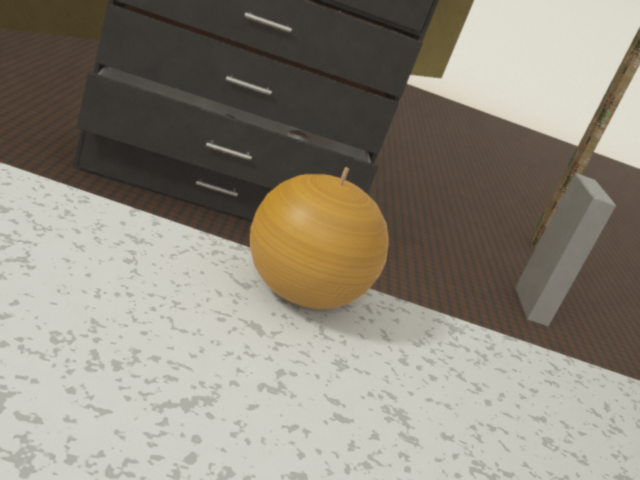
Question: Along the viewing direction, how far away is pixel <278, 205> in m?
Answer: 0.402

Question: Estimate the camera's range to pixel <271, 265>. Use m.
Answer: 0.402

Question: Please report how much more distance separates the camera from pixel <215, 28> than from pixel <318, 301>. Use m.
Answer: 1.361

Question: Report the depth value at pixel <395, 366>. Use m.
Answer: 0.408

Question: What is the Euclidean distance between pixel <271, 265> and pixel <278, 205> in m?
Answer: 0.033

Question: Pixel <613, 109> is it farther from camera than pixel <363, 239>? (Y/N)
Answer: Y.

